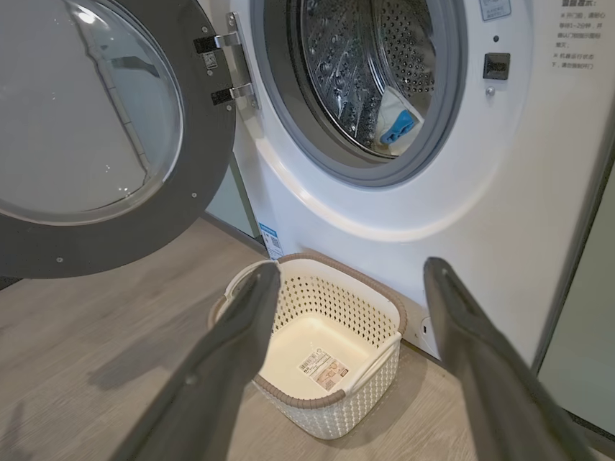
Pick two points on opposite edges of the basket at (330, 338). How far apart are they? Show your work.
True span ~ 26.7 cm
Endpoints: (323, 439), (336, 261)
Span in the image = sqrt((336 - 323)**2 + (439 - 261)**2) = 178 px
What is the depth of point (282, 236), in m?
0.719
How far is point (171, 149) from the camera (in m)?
0.496
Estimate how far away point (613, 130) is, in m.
0.252
